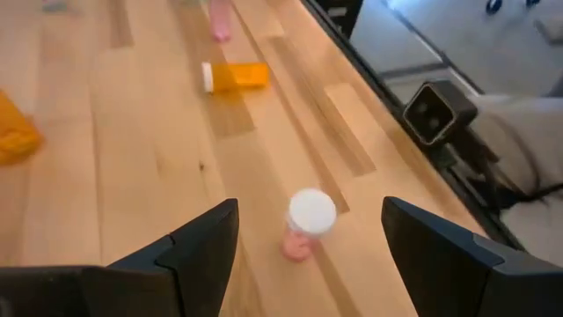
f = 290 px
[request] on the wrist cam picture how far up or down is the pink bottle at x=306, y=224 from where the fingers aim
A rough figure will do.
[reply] down: 1 inch
